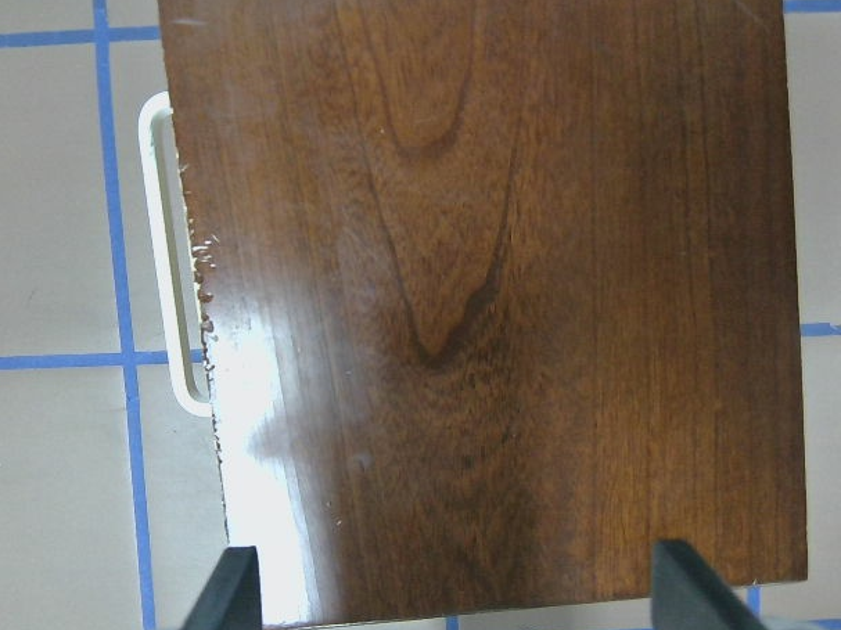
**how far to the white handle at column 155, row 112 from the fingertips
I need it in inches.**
10.7

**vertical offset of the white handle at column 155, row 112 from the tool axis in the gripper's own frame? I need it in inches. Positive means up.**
5.8

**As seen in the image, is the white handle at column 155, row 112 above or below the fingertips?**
above

